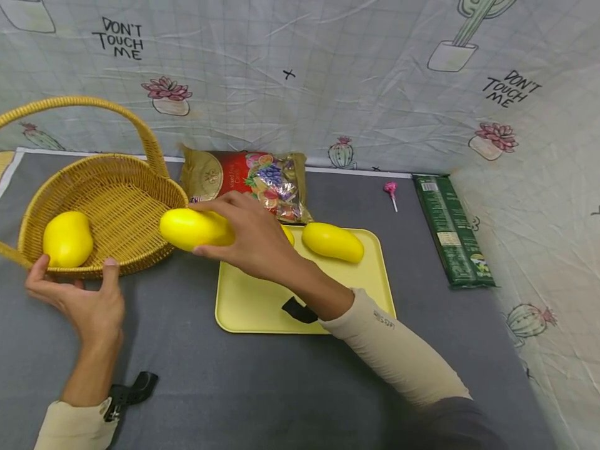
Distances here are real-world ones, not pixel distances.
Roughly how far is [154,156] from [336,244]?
36.1 cm

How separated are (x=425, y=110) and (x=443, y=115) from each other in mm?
40

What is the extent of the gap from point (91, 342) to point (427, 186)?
706mm

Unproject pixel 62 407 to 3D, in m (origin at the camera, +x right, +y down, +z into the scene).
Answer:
(-0.269, 0.229, 0.307)

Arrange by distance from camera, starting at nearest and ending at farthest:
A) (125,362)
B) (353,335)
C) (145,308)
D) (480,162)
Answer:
1. (353,335)
2. (125,362)
3. (145,308)
4. (480,162)

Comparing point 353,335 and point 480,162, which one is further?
point 480,162

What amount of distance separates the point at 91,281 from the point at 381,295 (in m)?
0.50

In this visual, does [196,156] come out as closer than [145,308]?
No

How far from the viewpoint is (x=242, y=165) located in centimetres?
59.9

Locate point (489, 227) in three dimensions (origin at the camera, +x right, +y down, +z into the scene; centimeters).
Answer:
(38.1, 0.5, 63.3)

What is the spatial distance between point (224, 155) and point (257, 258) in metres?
0.36

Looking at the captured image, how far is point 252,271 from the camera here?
35.3 cm

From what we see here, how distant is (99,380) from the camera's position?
1.097 feet

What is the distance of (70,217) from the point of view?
45.4 cm

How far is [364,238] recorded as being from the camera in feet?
1.95

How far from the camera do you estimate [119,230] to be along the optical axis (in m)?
0.51

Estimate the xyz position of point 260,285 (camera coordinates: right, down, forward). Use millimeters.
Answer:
(-71, 120, 518)

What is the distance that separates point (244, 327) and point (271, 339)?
0.05 m

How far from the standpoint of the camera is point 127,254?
1.610 feet

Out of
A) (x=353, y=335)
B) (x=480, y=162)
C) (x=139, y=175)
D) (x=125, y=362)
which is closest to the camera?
(x=353, y=335)

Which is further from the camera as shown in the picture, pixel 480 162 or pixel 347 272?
pixel 480 162

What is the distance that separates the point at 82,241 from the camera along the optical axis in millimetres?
448

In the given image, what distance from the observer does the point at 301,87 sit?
0.54 meters
